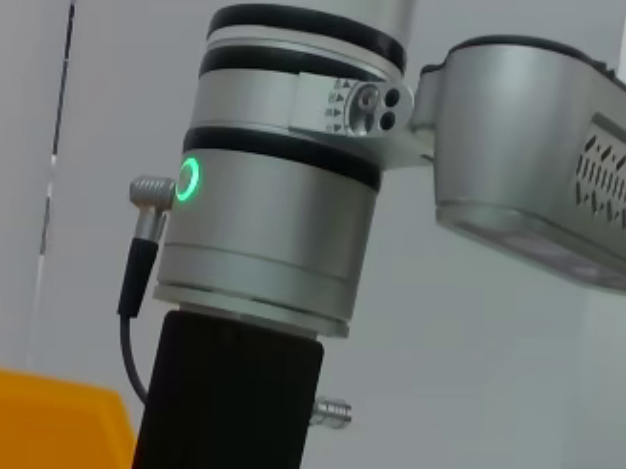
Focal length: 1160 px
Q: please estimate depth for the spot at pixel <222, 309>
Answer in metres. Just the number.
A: 0.27
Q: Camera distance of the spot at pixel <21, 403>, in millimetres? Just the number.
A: 504
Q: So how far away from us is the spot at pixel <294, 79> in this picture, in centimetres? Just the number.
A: 27
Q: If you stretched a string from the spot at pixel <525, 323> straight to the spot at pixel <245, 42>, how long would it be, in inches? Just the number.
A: 21
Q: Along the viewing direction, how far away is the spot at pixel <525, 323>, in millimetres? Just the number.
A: 785
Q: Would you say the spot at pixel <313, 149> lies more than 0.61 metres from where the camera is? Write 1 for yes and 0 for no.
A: 0
